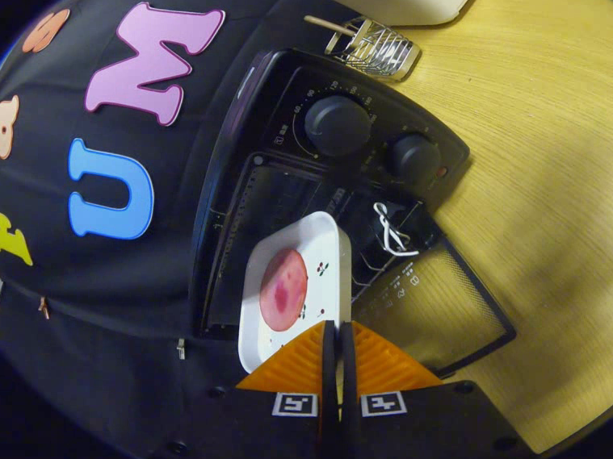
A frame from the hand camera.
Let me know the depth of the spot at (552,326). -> Approximately 114 mm.
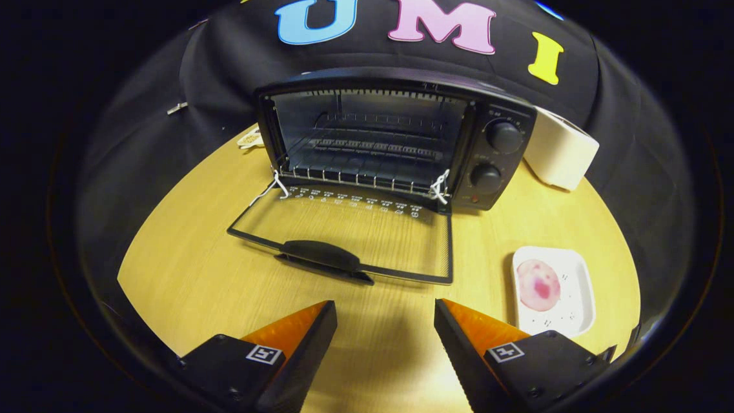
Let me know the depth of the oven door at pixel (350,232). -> Approximately 279 mm.
